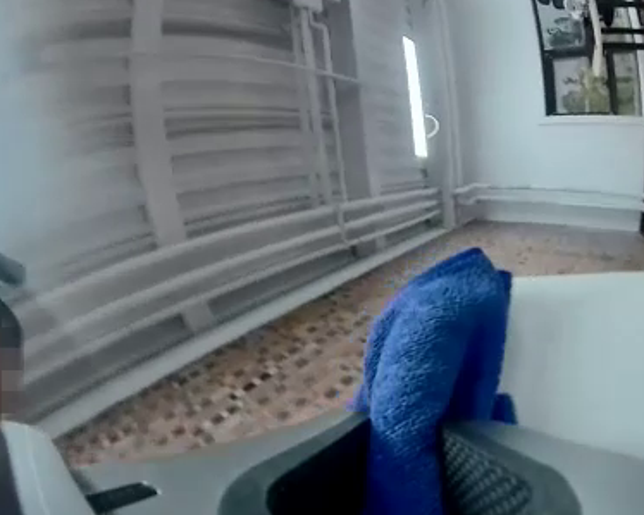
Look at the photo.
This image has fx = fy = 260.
1. Does the spot at (383, 147) or the blue cloth near (426, 364) sit farther from the camera? Answer in a sentence.
It's the spot at (383, 147).
2. Say the depth of the spot at (507, 162). Tell me briefly.
272 cm.
3. How far does the camera sit from the spot at (214, 179)? Answer in a sentence.
I'd say 187 cm.
4. What's the 3D distance the spot at (507, 162) to the blue cloth near (426, 364)? Tell me briefly.
Straight line: 373 cm.
5. Estimate how far from the lens the spot at (553, 183) is. Tell me briefly.
Approximately 232 cm.
6. Estimate the camera's range to the spot at (314, 78). Tell me briefly.
Estimated at 195 cm.
7. What is the true 3D distance from the spot at (219, 78) to the spot at (605, 92)? Answer in a sentence.
I get 402 cm.
